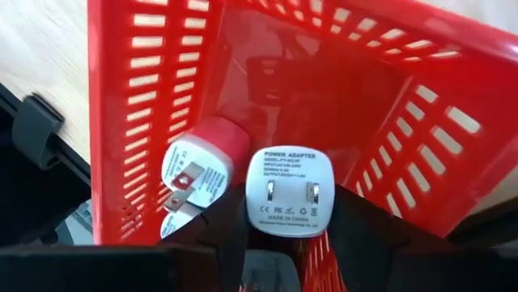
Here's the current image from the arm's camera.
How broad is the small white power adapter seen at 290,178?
0.029 m
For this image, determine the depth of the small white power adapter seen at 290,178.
0.087 m
